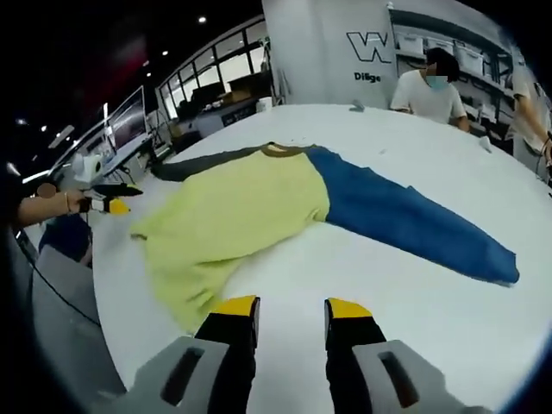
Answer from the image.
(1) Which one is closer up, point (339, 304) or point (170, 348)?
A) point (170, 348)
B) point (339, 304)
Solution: A
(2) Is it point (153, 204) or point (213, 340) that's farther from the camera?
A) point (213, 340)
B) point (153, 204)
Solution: B
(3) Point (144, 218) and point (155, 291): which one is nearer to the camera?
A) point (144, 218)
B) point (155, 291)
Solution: B
